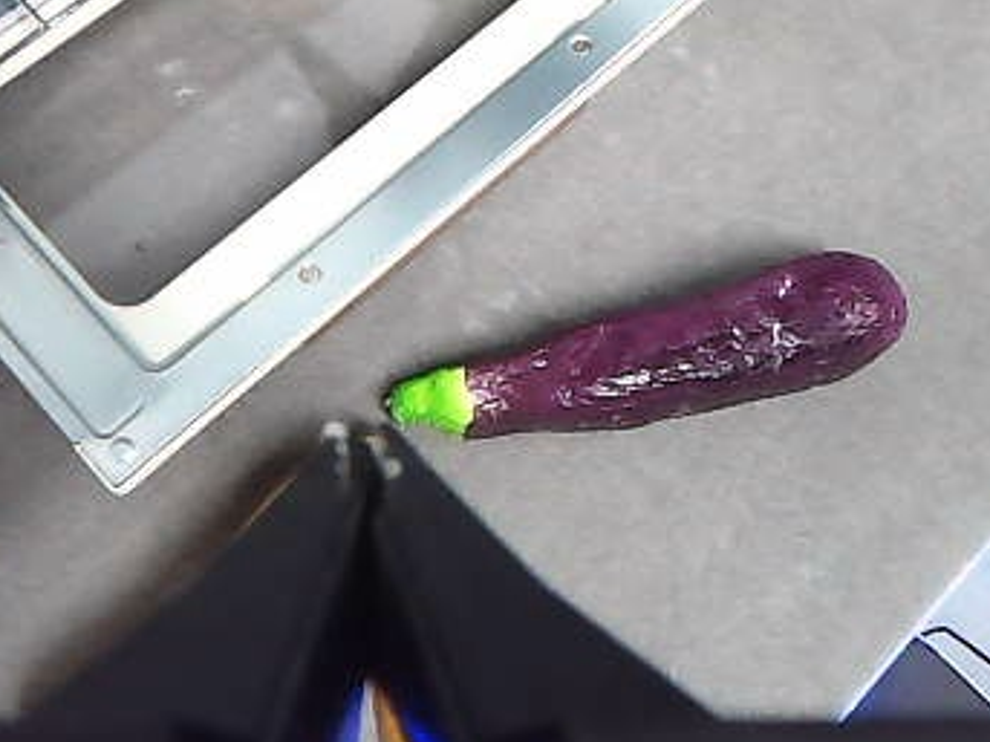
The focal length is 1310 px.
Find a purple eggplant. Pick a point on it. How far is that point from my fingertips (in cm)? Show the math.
Where the fingertips would meet: pixel (375, 518), depth ≈ 12.3 cm
Purple eggplant: pixel (800, 324), depth ≈ 40.1 cm
Ahead = object depth - fingertip depth = 40.1 - 12.3 = 27.8 cm
Right of the fingertips ≈ 13.2 cm
Down from the fingertips ≈ 0.7 cm
Distance = sqrt(ahead^2 + right^2 + down^2) = sqrt(27.8^2 + 13.2^2 + 0.7^2) = 30.8 cm
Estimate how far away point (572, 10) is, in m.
0.441
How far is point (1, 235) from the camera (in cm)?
39.8
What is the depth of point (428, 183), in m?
0.411
